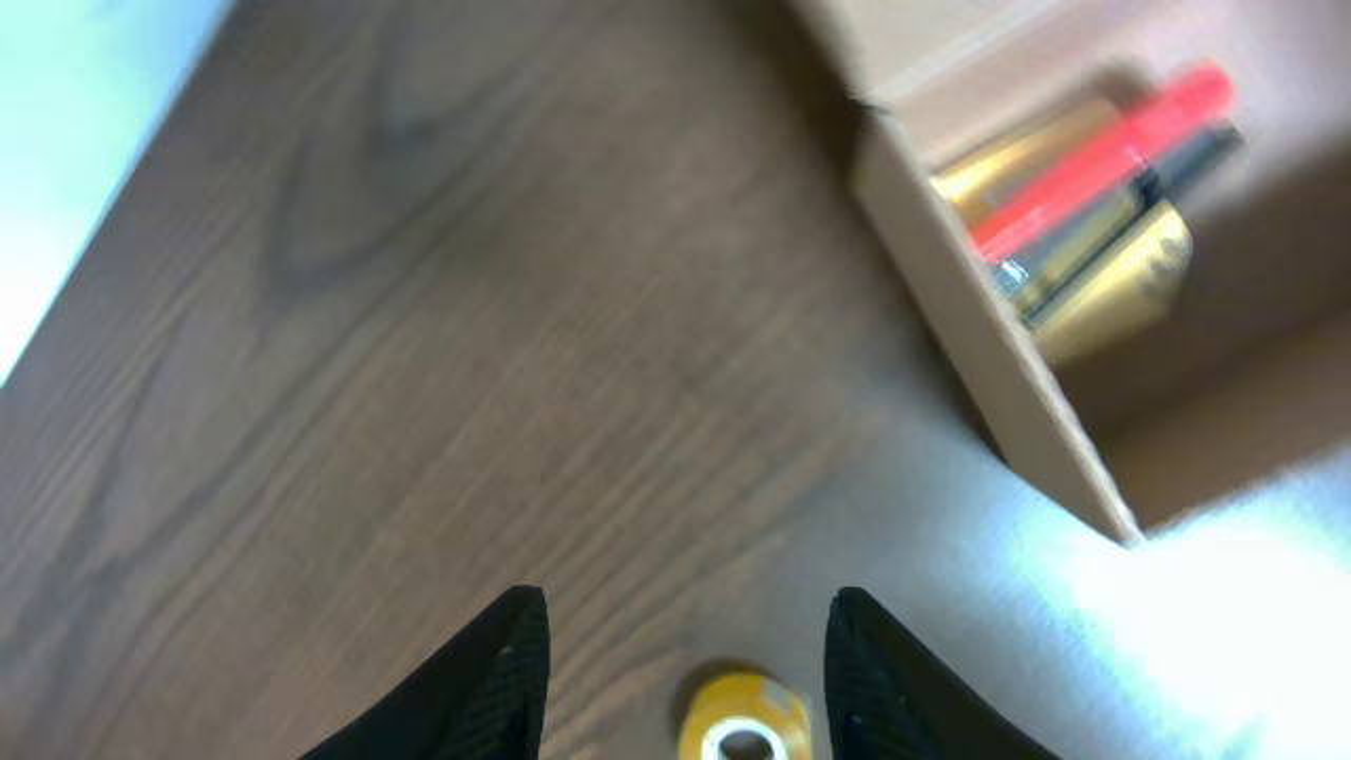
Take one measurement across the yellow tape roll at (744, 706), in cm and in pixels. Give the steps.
True size: about 5.0 cm
Edge pixels: (687, 716), (807, 716)
Size in the image = 807 - 687 = 120 px
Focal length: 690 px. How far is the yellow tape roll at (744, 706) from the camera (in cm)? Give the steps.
Distance from the camera = focal length * true size / size in the image = 690 * 5.0 / 120 = 28.8 cm
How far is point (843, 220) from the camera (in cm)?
28.0
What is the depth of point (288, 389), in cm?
32.8
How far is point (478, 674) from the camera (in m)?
0.07
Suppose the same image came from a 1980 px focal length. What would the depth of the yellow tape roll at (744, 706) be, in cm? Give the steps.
Distance from the camera = focal length * true size / size in the image = 1980 * 5.0 / 120 = 82.5 cm
